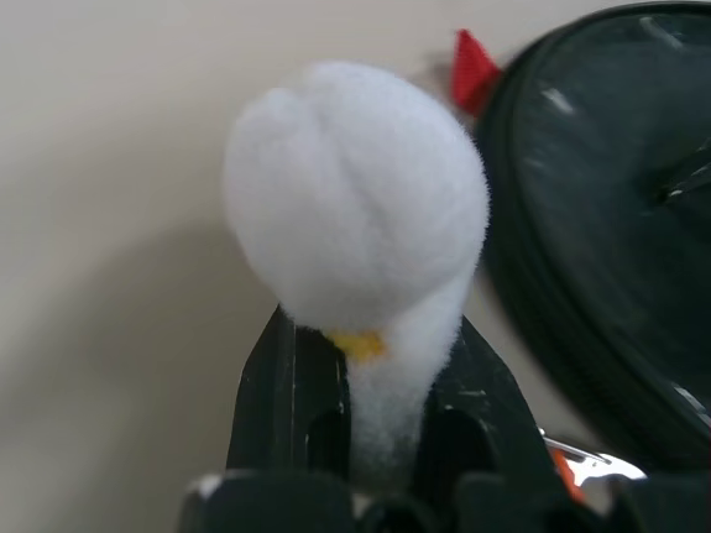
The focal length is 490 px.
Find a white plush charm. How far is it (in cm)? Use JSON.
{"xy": [357, 193], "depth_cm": 5.6}
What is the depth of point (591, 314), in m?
0.116
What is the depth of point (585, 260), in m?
0.123
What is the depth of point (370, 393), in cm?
6.2
